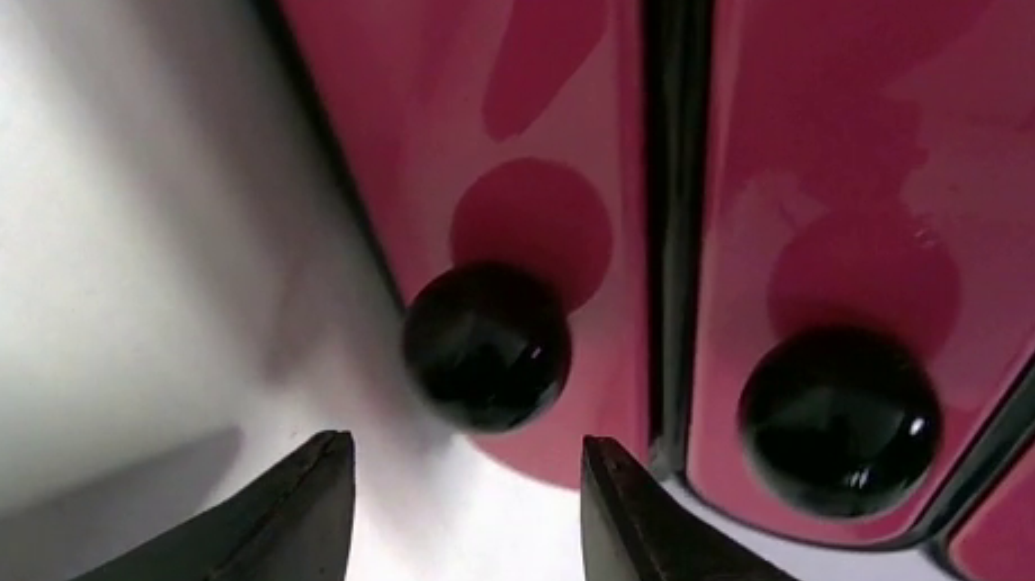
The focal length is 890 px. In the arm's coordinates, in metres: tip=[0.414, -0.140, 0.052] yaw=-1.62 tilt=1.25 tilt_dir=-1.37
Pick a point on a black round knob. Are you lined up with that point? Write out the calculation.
Black round knob: pixel (840, 422)
Spot straight below the gripper: (270, 404)
Error right in the image ≈ 0.009 m
Error up in the image ≈ 0.015 m (measured in the arm's xy plane; from this camera angle, the point appears below the landing spot)
Image right, in the arm's axes = (cos(yaw), sin(yaw)) = (cos(-1.62), sin(-1.62)) = (-0.049, -0.999)
Image up, in the arm's axes = (-sin(yaw), cos(yaw)) = (0.999, -0.049)
Move = error right × image right + error up × image up = 0.009 × (-0.049, -0.999) + 0.015 × (0.999, -0.049) = (0.015, -0.010) m
Target = tip + move = (0.414, -0.140) + (0.015, -0.010) = (0.429, -0.150) m
Length of the move = √(0.015² + (-0.010)²) = 0.018 m
Lined up (within 0.02 m)? 0.018 < 0.02, so yes
